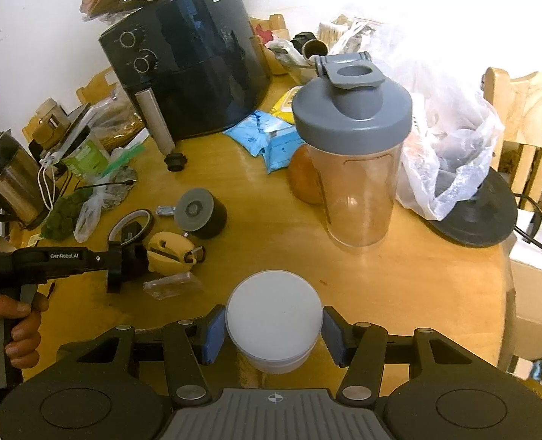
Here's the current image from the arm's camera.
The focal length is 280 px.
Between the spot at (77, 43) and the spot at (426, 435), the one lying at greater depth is the spot at (77, 43).
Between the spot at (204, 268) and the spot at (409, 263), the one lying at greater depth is the spot at (204, 268).
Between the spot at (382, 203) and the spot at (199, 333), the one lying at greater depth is the spot at (382, 203).
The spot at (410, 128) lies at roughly 17.5 cm from the camera.
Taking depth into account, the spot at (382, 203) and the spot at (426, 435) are 21.6 cm apart.
